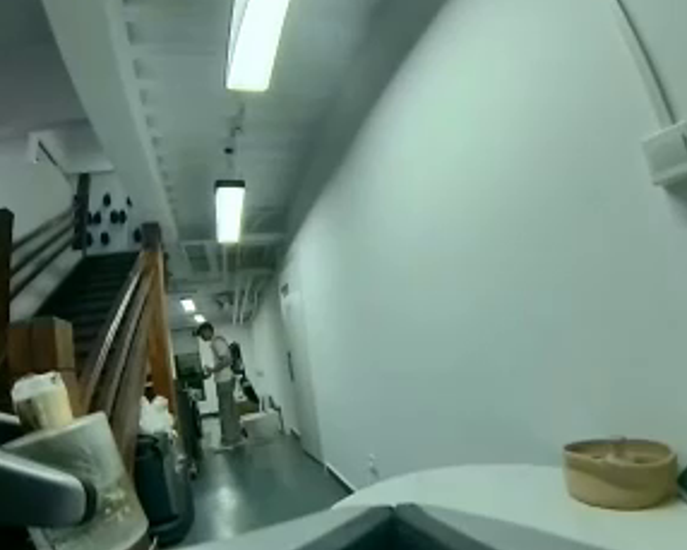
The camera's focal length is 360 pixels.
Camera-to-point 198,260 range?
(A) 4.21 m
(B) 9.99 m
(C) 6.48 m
A
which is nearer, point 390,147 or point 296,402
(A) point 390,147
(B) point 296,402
A
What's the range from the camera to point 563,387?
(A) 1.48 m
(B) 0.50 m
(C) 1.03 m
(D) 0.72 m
D
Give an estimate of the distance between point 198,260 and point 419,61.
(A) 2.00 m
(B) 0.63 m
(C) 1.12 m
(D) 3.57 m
D
